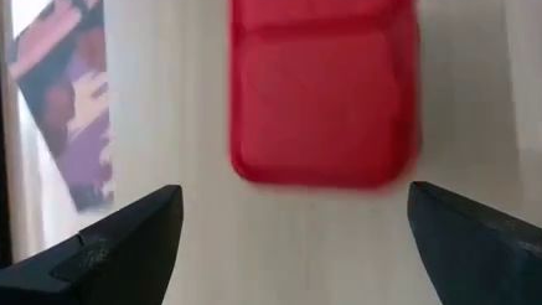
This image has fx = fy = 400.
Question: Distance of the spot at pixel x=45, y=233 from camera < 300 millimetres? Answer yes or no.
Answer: No.

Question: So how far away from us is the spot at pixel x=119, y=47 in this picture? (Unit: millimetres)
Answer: I'd say 217 millimetres.

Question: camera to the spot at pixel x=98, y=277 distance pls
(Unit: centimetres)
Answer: About 6.3 centimetres.

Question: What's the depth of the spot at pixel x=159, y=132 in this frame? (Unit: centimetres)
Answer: Roughly 20.8 centimetres from the viewpoint.

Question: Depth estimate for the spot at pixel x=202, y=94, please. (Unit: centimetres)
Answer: The camera is 19.9 centimetres from the spot at pixel x=202, y=94.

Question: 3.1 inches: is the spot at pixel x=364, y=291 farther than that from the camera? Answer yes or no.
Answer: Yes.

